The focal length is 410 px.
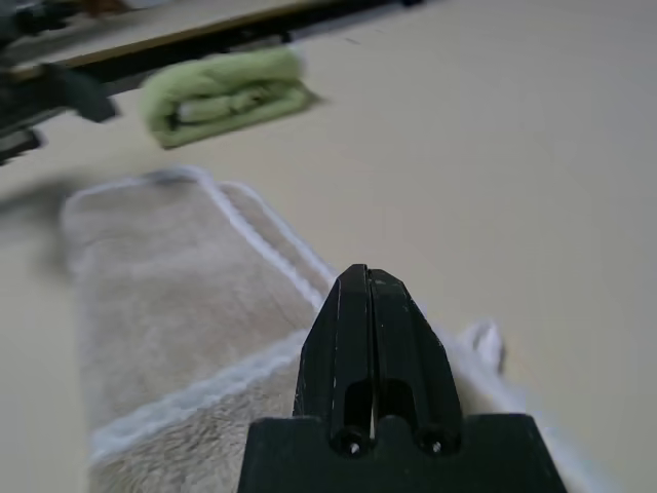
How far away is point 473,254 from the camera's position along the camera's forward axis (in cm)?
22.7

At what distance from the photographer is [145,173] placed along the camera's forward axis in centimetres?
37.6

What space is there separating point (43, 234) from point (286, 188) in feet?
0.65

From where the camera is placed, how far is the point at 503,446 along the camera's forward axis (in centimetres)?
6.2

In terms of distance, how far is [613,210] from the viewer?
0.24 m

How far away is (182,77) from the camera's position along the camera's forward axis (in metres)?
0.38

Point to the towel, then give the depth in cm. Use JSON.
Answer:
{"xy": [154, 268], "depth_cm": 25.9}

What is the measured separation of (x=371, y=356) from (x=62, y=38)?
138.1 centimetres

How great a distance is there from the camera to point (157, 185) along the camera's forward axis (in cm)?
34.8

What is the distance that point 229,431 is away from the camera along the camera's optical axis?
0.16m

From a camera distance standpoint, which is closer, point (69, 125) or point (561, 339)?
point (561, 339)

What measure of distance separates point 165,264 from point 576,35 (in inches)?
23.56

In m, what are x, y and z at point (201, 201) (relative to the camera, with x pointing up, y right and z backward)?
(0.033, -0.096, -0.318)

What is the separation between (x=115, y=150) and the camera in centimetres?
43.8

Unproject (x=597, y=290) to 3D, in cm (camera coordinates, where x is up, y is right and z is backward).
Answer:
(-2.3, 13.4, -19.4)

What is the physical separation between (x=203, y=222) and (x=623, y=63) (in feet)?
1.54

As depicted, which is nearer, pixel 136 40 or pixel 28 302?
pixel 28 302

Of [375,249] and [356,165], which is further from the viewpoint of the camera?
[356,165]
